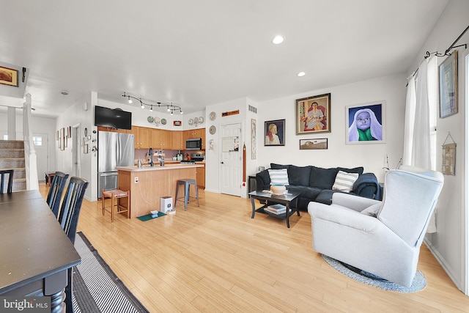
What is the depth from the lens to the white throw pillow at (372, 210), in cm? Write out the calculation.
Edge pixels: (361, 213), (382, 202)
Actual span across the view ≈ 23.9 cm
Span in the image = √((382 - 361)² + (213 - 202)²) = 24 px
Focal length ≈ 180 px
Distance from the camera = focal length · actual span / span in the image = 180 · 23.9 / 24 = 179.2 cm
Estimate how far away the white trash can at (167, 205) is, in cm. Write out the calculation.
Edge pixels: (166, 196), (166, 213)
Actual span across the view ≈ 34.0 cm
Span in the image = 213 - 196 = 17 px
Distance from the camera = focal length · actual span / span in the image = 180 · 34.0 / 17 = 360.0 cm
